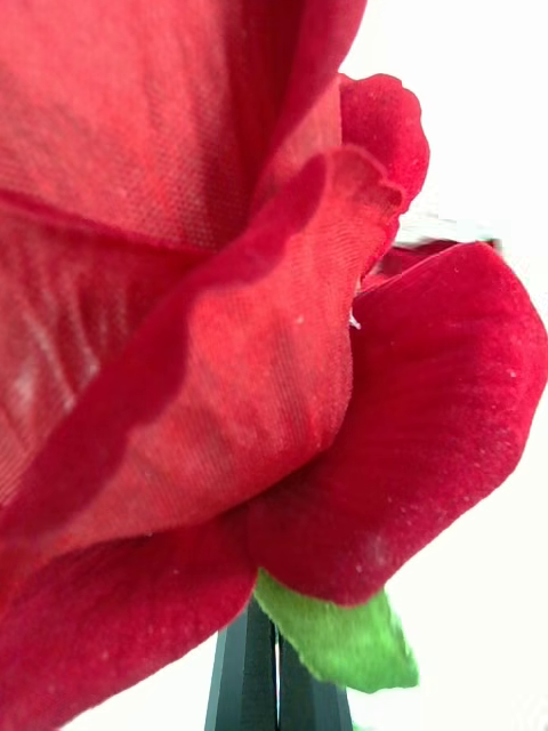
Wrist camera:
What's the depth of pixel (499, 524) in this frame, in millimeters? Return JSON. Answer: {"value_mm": 380}
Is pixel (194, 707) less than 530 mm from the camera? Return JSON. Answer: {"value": true}
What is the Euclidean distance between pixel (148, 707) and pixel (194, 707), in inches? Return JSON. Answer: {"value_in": 1.3}
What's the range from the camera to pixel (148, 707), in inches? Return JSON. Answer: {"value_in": 12.9}
